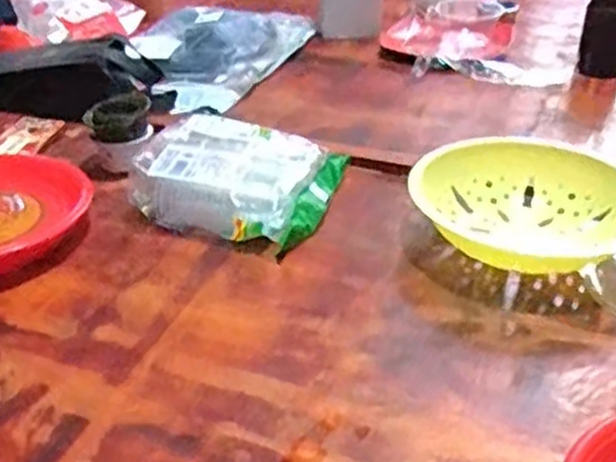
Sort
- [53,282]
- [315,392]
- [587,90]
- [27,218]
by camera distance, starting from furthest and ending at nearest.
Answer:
[587,90]
[27,218]
[53,282]
[315,392]

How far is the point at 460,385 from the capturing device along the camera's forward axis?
67.2cm

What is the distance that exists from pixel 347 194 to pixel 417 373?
12.77 inches

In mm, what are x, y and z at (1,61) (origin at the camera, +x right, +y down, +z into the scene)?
(-473, -262, 1151)

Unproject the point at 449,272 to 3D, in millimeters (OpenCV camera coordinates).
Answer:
(149, 45, 820)

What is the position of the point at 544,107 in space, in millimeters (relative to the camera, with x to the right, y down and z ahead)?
(344, -181, 1152)

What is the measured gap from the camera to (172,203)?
863 mm

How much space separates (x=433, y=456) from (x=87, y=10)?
3.460ft

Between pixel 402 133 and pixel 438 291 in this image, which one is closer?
pixel 438 291

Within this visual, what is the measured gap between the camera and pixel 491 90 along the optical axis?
118.9 cm

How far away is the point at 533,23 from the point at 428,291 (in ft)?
2.77

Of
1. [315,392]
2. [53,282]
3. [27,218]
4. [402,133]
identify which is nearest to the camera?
[315,392]

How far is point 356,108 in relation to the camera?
1.16 metres

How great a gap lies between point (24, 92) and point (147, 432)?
71.2cm

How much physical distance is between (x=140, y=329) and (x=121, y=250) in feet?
0.47

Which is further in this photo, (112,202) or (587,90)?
(587,90)

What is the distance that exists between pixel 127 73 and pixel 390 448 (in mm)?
767

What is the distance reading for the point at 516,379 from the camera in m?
0.68

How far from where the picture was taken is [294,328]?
2.394 ft

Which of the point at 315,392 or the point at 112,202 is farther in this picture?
the point at 112,202

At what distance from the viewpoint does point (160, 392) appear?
2.159 feet

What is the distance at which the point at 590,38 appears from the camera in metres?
1.21

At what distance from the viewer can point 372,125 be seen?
3.576 feet
